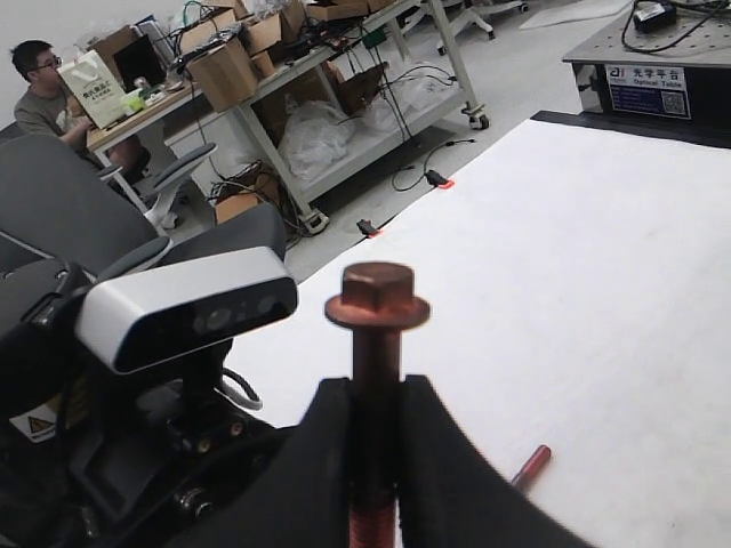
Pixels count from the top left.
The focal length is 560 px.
[request] I'm trying to figure out if the point at (342, 112) or the point at (299, 430) is closer to the camera. Which?
[reply] point at (299, 430)
[request] which is nearer, the point at (169, 309) or the point at (400, 242)
[reply] point at (169, 309)
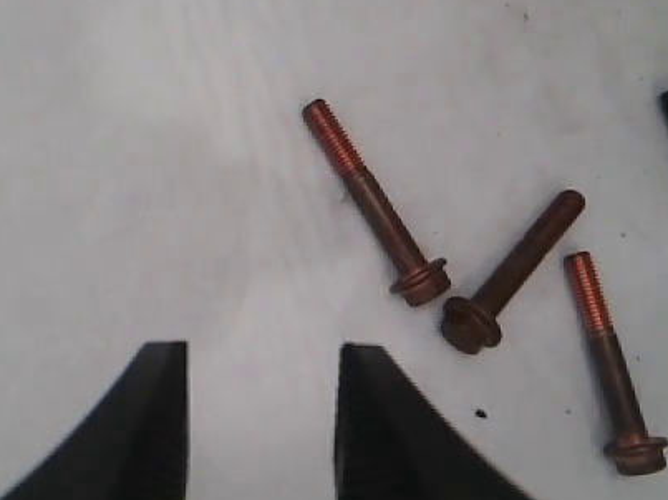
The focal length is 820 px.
[request] which is nearer, the point at (7, 50) or the point at (423, 113)
[reply] point at (7, 50)
